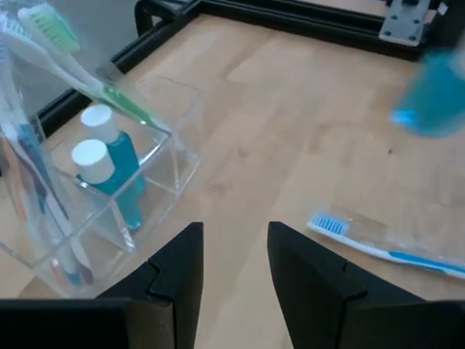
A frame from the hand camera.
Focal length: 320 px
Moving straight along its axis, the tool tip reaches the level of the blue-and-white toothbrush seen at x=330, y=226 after fourteen centimetres.
